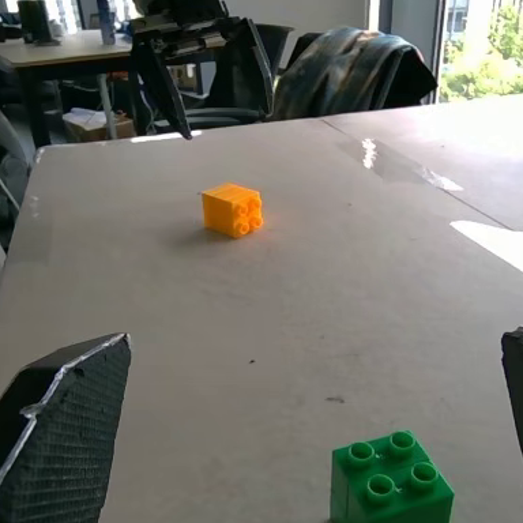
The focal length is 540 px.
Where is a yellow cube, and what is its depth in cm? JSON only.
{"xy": [230, 206], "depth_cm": 42.2}
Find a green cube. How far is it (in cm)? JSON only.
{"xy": [391, 503], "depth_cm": 17.2}
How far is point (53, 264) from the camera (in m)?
0.409
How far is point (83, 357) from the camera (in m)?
0.081
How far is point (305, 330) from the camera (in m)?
0.320
